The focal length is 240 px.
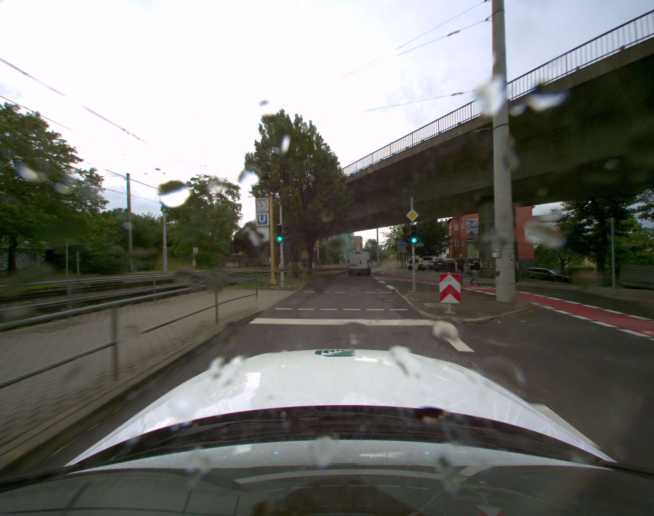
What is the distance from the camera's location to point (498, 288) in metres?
8.71

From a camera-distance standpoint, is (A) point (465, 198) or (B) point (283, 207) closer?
(B) point (283, 207)

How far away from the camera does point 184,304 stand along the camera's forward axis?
25.7 ft

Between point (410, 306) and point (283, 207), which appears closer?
point (410, 306)

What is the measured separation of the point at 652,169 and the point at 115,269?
42.3 metres

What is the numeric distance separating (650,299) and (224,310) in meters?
16.5

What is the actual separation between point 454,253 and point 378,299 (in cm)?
3899

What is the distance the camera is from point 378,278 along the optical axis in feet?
61.4

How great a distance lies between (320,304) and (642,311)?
10.3 m

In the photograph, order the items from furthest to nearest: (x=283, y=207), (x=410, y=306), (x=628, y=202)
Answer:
(x=628, y=202) → (x=283, y=207) → (x=410, y=306)

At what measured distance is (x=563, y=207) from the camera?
26521 mm

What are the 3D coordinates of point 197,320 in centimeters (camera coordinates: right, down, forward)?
(-308, 145, 562)

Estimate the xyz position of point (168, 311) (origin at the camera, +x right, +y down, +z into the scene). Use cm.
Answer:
(-444, 147, 665)

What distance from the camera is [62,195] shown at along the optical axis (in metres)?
20.7

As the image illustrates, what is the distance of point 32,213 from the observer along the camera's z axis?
61.6 feet

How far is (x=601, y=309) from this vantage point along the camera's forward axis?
7.89 metres

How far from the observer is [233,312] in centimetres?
668

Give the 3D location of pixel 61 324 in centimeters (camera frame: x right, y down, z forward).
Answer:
(-587, 145, 533)

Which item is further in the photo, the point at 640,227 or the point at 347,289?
the point at 640,227

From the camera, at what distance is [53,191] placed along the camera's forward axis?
20.8 metres

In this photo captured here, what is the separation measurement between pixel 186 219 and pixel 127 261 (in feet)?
66.8

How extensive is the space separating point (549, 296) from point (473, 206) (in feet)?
51.0

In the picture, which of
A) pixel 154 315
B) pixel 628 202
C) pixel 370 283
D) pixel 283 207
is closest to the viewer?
pixel 154 315
